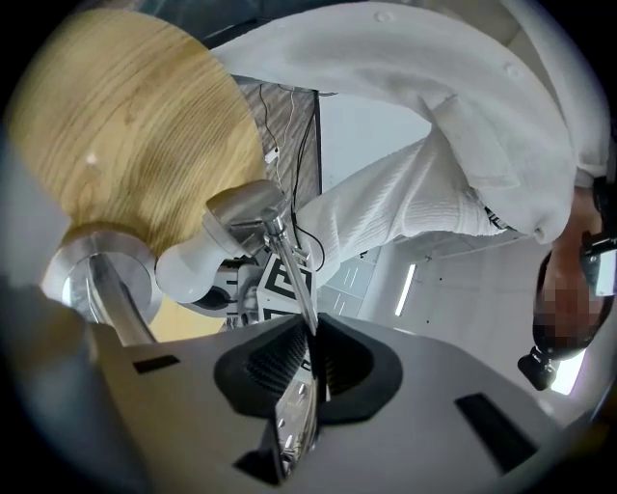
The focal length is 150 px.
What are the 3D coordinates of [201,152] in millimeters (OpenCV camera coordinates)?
(-154, -128, 157)

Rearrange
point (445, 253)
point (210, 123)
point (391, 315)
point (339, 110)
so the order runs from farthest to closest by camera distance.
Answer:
point (391, 315)
point (445, 253)
point (339, 110)
point (210, 123)

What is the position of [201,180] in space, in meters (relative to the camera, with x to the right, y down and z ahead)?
(-0.163, -0.094, 0.179)

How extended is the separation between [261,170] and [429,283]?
14.661ft

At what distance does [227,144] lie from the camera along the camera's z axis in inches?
7.38

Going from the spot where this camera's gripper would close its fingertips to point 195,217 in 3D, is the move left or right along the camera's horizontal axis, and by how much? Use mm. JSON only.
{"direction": "left", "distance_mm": 177}

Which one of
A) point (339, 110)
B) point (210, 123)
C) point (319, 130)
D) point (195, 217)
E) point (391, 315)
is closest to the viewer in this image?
point (210, 123)

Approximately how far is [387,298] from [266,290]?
16.237 ft

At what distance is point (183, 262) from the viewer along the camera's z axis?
124 millimetres

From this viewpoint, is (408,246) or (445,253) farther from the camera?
(408,246)

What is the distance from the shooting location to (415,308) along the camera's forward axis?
3.24 m

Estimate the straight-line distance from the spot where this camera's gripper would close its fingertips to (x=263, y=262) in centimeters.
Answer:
8.6

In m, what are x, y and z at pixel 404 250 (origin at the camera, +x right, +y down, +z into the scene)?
(3.061, 0.216, 4.229)

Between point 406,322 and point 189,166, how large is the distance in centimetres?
479.5

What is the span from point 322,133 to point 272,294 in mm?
3093

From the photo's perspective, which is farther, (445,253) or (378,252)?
(378,252)

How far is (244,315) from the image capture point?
0.17 metres

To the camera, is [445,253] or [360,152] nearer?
[360,152]

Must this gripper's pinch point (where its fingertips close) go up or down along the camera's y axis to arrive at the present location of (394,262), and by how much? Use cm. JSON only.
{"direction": "down", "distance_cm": 56.3}

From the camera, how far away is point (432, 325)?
251.0cm

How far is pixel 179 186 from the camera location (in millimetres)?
152

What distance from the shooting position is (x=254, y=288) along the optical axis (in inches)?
6.16

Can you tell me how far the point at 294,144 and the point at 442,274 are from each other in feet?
13.94

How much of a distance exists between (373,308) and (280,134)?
4.81 meters

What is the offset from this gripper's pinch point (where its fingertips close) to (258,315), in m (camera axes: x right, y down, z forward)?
(-0.050, 0.028, 0.044)

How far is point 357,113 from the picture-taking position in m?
1.72

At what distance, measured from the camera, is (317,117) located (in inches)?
81.00
